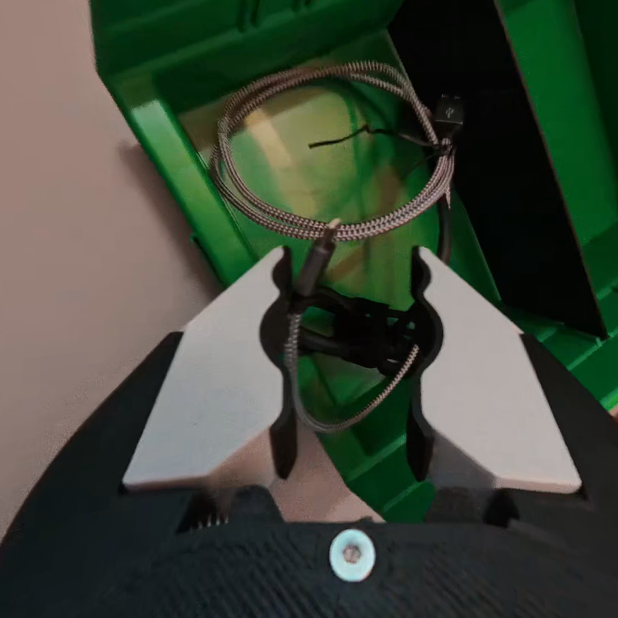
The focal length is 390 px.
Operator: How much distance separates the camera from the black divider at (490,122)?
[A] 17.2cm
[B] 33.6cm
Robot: A
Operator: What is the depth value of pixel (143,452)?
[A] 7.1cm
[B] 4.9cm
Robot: A
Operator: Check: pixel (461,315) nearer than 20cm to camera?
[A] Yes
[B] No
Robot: A
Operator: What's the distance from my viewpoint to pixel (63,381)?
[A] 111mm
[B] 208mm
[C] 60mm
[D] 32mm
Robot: B
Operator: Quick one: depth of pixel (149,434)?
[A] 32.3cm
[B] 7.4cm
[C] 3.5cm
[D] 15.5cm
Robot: B
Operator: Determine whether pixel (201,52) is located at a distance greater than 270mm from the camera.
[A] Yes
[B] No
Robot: B
